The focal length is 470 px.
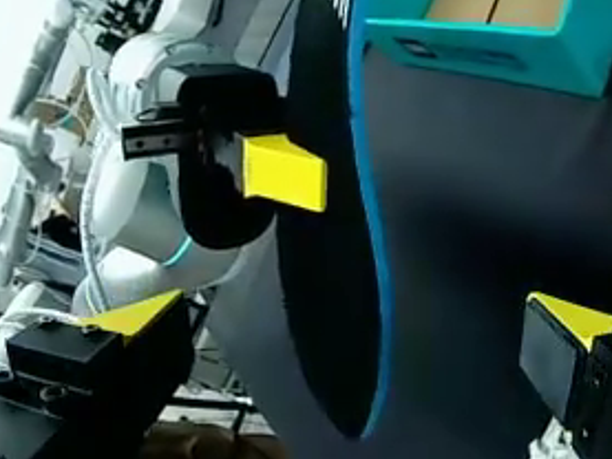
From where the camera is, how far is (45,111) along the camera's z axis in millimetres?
3711

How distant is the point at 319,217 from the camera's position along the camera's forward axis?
0.188 metres

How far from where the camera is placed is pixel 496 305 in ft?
1.635

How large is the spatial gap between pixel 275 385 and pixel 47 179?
1.185 m

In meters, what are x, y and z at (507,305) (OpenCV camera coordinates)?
(0.221, 0.093, 0.486)

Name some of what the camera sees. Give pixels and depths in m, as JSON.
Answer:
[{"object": "insole", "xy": [332, 186], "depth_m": 0.173}]

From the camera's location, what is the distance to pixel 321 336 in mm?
209

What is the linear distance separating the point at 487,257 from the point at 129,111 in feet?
1.367

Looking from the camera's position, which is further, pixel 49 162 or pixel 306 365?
pixel 49 162

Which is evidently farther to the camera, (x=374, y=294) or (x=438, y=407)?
(x=438, y=407)

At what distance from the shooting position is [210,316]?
1.024m

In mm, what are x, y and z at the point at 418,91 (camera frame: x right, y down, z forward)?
(174, -211, 679)

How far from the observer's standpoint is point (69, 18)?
4.130 ft

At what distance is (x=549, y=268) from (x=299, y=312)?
0.348 m

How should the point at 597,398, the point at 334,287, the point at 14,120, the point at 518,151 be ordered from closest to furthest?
the point at 597,398 < the point at 334,287 < the point at 518,151 < the point at 14,120

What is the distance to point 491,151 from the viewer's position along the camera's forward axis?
54.8 centimetres

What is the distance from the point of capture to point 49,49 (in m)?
1.270

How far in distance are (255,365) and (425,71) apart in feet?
1.970
